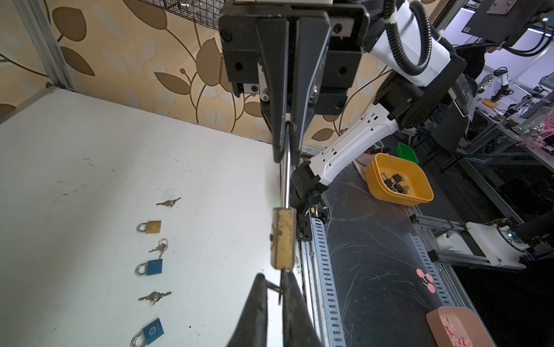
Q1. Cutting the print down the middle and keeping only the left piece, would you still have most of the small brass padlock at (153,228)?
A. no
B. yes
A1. B. yes

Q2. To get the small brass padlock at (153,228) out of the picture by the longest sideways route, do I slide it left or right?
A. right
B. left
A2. A. right

